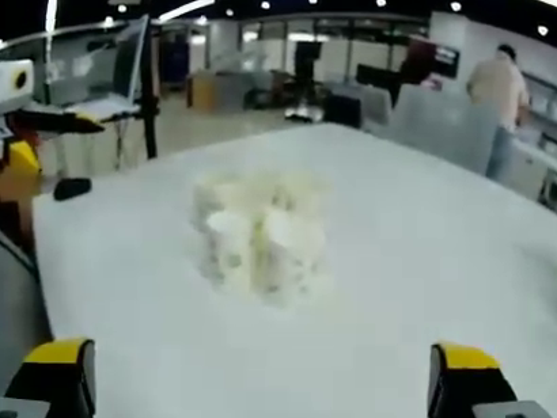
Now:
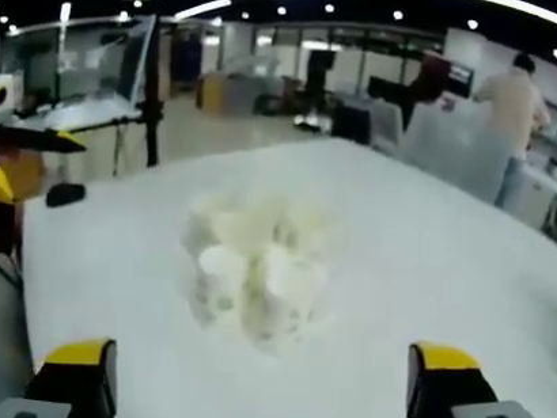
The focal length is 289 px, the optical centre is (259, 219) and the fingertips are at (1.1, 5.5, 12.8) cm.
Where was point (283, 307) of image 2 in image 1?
[287, 256]
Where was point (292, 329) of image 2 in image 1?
[298, 277]
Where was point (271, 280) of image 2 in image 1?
[274, 234]
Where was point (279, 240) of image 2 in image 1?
[279, 207]
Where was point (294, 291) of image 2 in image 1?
[297, 244]
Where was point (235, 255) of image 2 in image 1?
[240, 218]
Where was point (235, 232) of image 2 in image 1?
[238, 201]
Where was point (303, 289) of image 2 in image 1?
[305, 244]
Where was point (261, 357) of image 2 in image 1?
[269, 314]
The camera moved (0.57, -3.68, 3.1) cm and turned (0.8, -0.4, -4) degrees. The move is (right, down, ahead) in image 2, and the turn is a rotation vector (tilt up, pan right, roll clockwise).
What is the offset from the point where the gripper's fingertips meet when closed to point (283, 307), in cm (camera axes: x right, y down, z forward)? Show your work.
Same point in image 1: (287, 256)
Lens distortion: small
Corrected for the turn = (287, 256) rotated by (-0.8, 0.4, 4) degrees = (286, 262)
Disparity in y = 262 - 307 = -45 px
Pixels from centre = 262 - 219 = 43 px
Depth = (focal length * move down - pixels from centre * move ahead) / disparity = (289 * (-3.68) - 43 * 3.1) / (-45) = (-1063.52 - 133.3) / (-45) = -1196.82 / (-45) = 26.6 cm
Right of the camera ≈ 2.3 cm
Down from the camera ≈ 8.5 cm
Offset = (right, down, depth) - fingertips = (2.3, 8.5, 26.6) - (1.1, 5.5, 12.8) = (1.2, 3.0, 13.8) cm
Is that point where the fingertips would close? no
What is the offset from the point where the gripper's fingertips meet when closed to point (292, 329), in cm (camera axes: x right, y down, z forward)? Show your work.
Same point in image 1: (298, 277)
Lens distortion: too large to triangulate
Depth ≈ 27.4 cm
Right of the camera ≈ 3.4 cm
Down from the camera ≈ 11.0 cm
Offset = (right, down, depth) - fingertips = (3.4, 11.0, 27.4) - (1.1, 5.5, 12.8) = (2.3, 5.5, 14.6) cm
Is that point where the fingertips would close? no
